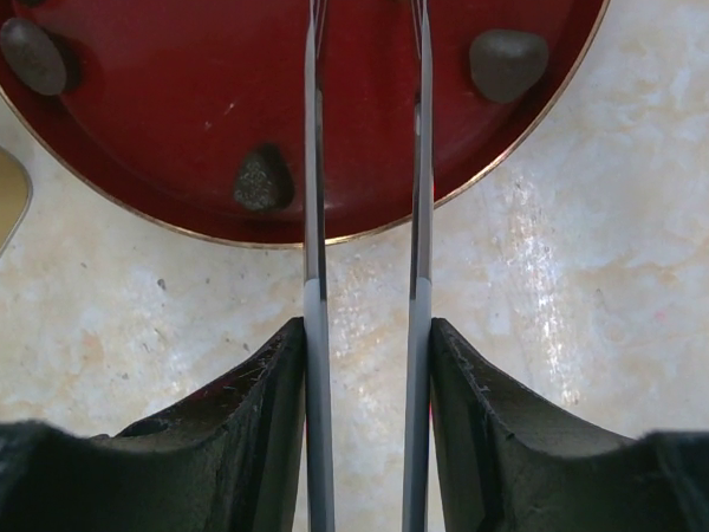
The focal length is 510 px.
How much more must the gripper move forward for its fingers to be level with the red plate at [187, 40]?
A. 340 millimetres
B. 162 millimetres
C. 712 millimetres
B.
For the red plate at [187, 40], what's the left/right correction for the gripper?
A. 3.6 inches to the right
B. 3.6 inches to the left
B.
